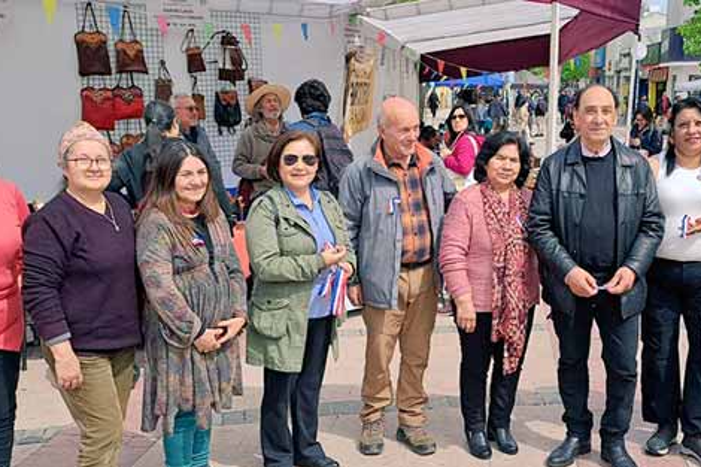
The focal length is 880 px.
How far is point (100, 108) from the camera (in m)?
6.594
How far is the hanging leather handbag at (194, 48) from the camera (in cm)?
716.0
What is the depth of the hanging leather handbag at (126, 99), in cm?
671.1
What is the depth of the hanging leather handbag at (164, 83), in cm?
700.0
